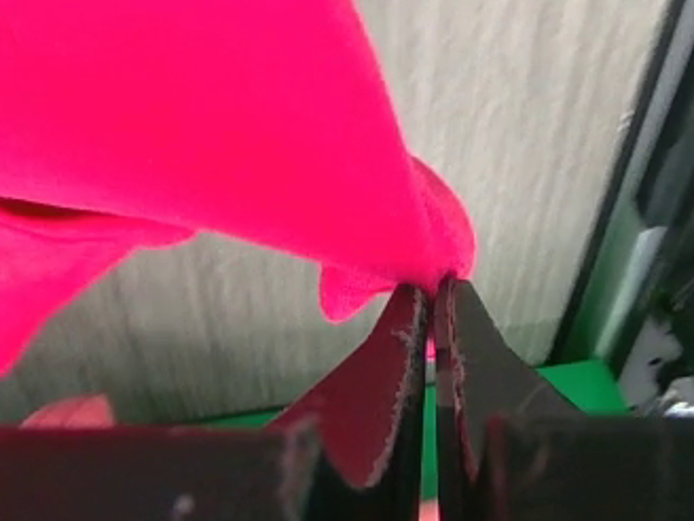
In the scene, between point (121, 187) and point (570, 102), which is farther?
point (570, 102)

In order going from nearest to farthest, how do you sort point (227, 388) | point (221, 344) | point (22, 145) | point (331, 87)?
point (331, 87), point (22, 145), point (221, 344), point (227, 388)

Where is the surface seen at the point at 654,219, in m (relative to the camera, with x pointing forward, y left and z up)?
(0.291, -0.112, 0.015)

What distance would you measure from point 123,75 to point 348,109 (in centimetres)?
4.8

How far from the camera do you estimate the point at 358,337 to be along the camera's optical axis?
12.36 inches

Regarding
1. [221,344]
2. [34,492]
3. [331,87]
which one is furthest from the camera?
[221,344]

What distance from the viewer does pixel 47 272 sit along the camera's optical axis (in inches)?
9.29

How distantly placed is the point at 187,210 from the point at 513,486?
157 millimetres

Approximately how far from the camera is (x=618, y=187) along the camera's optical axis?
0.899ft

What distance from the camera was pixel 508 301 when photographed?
31.2cm

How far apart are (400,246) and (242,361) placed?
160mm

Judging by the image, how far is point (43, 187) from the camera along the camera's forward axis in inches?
7.48

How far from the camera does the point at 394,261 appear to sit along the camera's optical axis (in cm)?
16.8

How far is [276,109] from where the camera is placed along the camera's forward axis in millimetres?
166

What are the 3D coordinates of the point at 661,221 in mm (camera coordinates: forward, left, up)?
(293, -115, 14)

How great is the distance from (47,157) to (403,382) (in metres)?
0.117

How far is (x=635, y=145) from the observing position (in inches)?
10.24

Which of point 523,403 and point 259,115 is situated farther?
point 259,115

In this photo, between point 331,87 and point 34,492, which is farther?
point 331,87

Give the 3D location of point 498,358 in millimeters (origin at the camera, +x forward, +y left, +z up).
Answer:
(102, -19, -12)

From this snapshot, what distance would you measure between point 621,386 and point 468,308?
0.277 metres

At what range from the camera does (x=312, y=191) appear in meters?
0.172

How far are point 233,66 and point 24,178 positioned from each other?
56 millimetres
